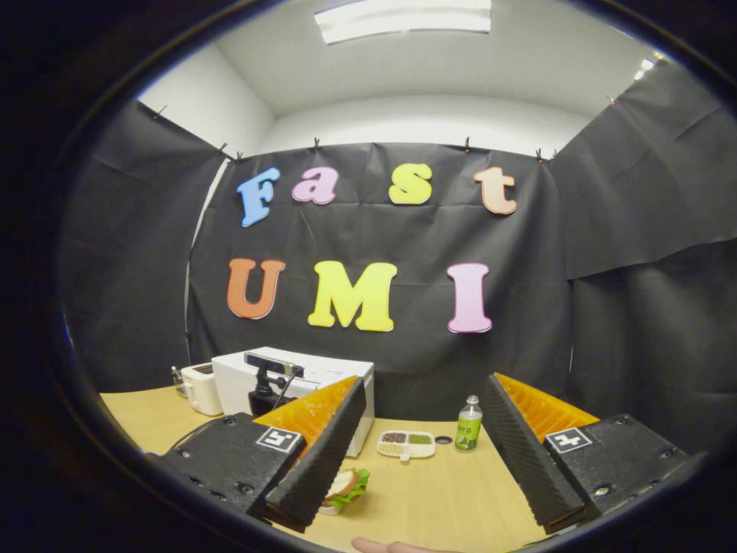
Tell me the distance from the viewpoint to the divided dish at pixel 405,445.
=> Close to 0.532 m.
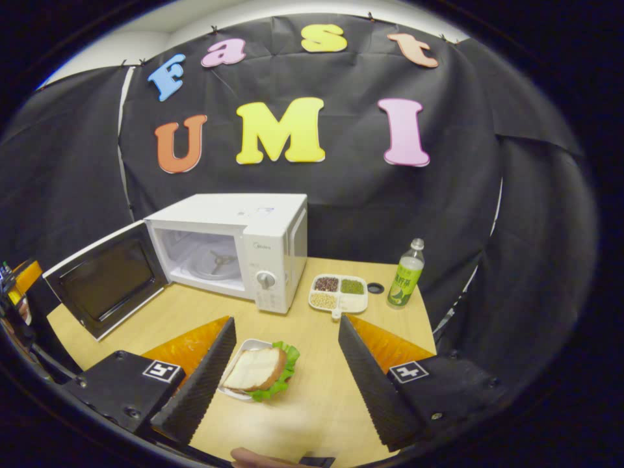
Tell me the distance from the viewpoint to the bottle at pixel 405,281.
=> Close to 0.438 m.
